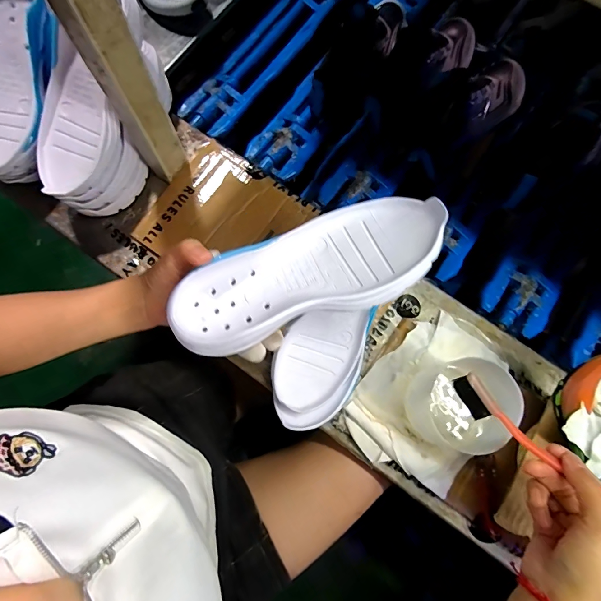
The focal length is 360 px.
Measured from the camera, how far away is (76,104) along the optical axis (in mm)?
427

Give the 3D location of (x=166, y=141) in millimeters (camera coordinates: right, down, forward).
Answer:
(-169, -198, 452)

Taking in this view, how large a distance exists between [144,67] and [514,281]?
531 millimetres

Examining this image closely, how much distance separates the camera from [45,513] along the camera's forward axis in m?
0.194

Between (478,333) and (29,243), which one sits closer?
(478,333)

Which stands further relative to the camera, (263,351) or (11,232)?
(11,232)

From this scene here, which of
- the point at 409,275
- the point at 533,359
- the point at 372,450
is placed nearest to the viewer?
the point at 409,275

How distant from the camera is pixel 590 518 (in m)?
0.258

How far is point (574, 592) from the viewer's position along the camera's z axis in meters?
0.239

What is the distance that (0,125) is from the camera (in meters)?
0.445

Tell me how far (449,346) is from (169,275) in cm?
33.9

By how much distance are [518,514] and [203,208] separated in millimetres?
507

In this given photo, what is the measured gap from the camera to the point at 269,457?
0.521 metres

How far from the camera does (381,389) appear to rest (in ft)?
1.410

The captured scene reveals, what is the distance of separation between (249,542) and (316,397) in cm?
21.3

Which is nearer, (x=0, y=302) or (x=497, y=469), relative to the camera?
(x=0, y=302)

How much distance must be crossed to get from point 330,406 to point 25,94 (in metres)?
0.533

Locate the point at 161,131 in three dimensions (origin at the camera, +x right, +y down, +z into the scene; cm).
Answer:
(-16.7, -20.3, 43.3)

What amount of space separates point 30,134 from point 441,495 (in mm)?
658

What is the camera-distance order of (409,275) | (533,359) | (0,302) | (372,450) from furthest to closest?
(533,359) → (372,450) → (0,302) → (409,275)

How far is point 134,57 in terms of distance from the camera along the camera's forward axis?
1.114ft

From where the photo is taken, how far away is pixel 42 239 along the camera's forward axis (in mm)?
1266

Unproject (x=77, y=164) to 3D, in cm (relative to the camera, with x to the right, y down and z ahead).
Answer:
(-26.4, -15.9, 42.0)
